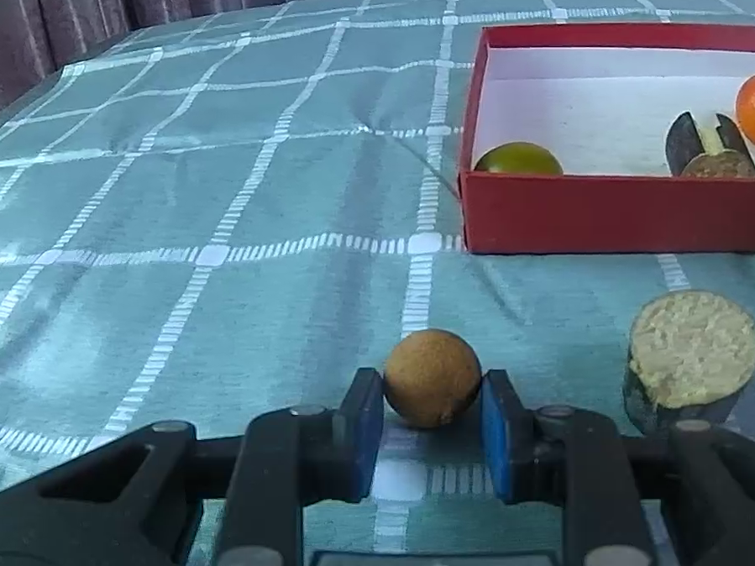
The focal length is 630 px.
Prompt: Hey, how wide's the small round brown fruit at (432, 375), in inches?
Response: 1.0 in

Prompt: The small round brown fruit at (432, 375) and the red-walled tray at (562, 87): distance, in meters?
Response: 0.248 m

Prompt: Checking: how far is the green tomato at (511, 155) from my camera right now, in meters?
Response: 0.227 m

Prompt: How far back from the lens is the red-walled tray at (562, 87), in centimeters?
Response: 35.5 cm

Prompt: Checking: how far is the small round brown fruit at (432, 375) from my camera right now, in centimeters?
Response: 15.1 cm

